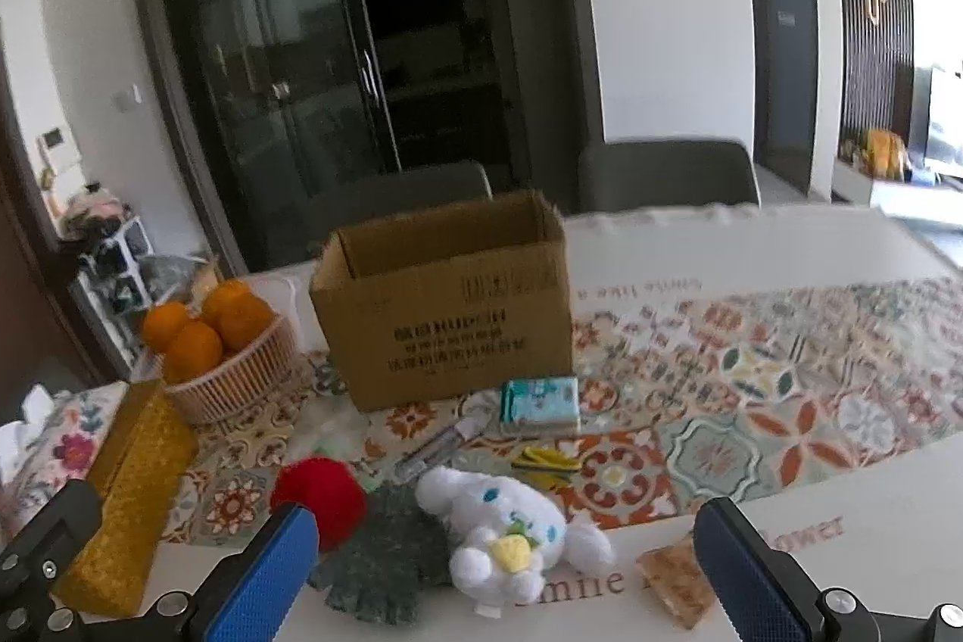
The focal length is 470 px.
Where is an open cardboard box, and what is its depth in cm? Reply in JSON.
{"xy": [449, 300], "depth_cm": 39.7}
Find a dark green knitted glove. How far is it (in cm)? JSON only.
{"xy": [381, 557], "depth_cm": 31.2}
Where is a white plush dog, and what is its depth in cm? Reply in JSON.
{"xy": [506, 531], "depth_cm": 29.1}
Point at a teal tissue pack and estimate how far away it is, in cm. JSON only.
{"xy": [541, 402], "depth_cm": 41.6}
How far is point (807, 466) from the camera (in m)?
0.343
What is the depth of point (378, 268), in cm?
51.8
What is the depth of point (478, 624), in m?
0.294
